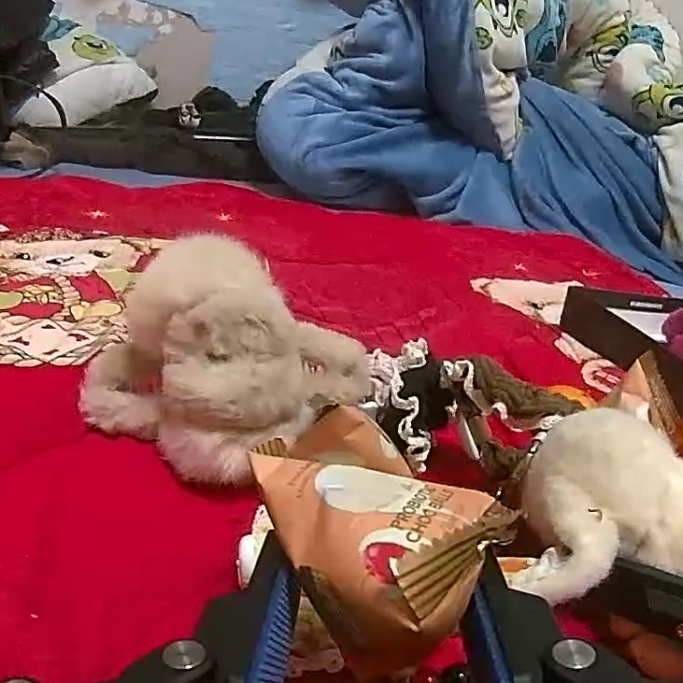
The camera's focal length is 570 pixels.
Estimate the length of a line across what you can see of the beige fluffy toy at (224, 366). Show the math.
Real size ≈ 6.6 cm
Opposite edges: (158, 444), (282, 300)
Size in the image = √((282 - 158)² + (444 - 300)²) = 190 px
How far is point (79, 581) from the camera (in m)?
0.143
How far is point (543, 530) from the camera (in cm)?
16.8
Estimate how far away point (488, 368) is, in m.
0.207
